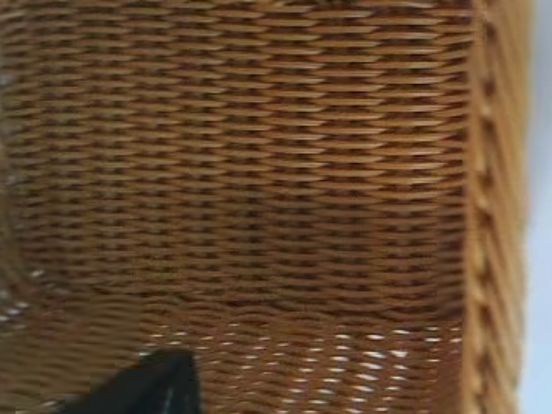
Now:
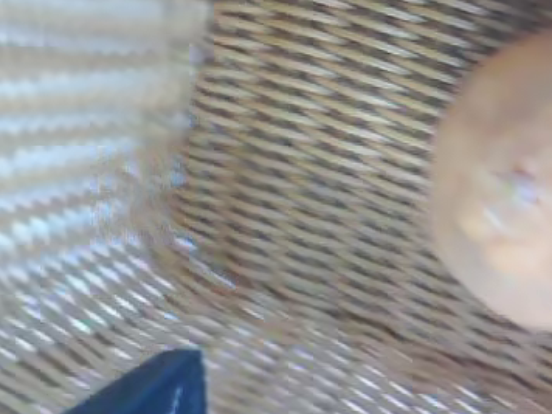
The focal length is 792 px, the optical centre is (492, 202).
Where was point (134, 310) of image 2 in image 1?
out of view
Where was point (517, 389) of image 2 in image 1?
[280, 317]
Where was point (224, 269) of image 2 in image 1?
[69, 284]
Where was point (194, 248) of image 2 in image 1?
[42, 275]
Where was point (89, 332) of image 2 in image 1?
out of view
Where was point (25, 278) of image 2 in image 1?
out of view
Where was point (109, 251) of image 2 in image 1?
out of view
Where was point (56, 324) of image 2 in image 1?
out of view
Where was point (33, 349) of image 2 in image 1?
out of view
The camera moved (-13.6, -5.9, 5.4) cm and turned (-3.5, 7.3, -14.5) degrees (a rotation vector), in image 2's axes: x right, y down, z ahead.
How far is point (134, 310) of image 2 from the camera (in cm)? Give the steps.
Same point in image 1: out of view, so can't triangulate
Estimated depth: about 24.8 cm
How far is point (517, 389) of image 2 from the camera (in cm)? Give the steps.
Same point in image 1: (280, 317)
Lens distortion: small
Corrected for the turn = (280, 317) rotated by (3.5, -7.3, 14.5) degrees = (153, 201)
Shift in x = 153 - 517 = -364 px
Pixels from centre = 153 - 492 = -339 px
Depth = (focal length * move right - pixels from centre * move ahead) / shift = (792 * (-13.6) - (-339) * 5.4) / (-364) = (-10771.2 - (-1830.6)) / (-364) = -8940.6 / (-364) = 24.6 cm
